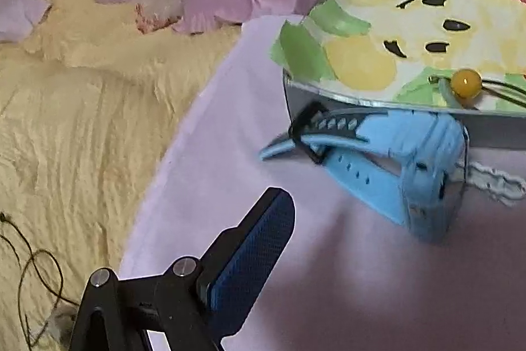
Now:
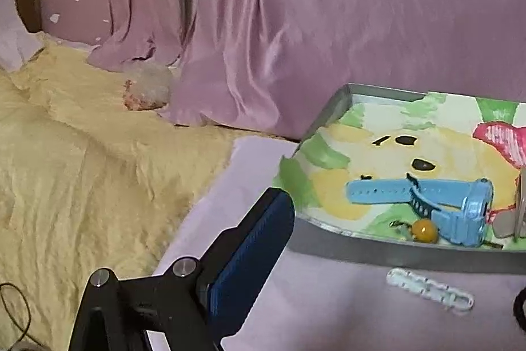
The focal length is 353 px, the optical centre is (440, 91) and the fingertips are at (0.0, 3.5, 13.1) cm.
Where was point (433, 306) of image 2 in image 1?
[478, 195]
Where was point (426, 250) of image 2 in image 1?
[467, 119]
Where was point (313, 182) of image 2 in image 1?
[327, 51]
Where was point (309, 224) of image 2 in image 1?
[320, 96]
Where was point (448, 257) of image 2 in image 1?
[494, 129]
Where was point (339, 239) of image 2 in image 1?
[358, 109]
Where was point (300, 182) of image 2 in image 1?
[310, 51]
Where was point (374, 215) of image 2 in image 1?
[401, 84]
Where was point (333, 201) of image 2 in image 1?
[351, 71]
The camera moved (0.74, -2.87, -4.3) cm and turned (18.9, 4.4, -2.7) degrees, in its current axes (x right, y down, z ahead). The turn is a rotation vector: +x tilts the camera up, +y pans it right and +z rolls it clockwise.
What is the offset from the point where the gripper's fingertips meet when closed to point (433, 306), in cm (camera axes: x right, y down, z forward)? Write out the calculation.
In image 1: (478, 195)
Lens distortion: too large to triangulate
Depth by eye ≈ 18.8 cm
Right of the camera ≈ -0.4 cm
Down from the camera ≈ 13.2 cm
From the fingertips = (right, down, depth) - fingertips = (-0.4, 13.2, 18.8) - (0.0, 3.5, 13.1) = (-0.4, 9.7, 5.7) cm
Between the fingers? no
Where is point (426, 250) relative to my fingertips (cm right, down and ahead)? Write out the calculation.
In image 1: (467, 119)
Lens distortion: too large to triangulate
Depth by eye ≈ 19.8 cm
Right of the camera ≈ -0.8 cm
Down from the camera ≈ 9.6 cm
From the fingertips = (right, down, depth) - fingertips = (-0.8, 9.6, 19.8) - (0.0, 3.5, 13.1) = (-0.8, 6.1, 6.7) cm
Between the fingers? no
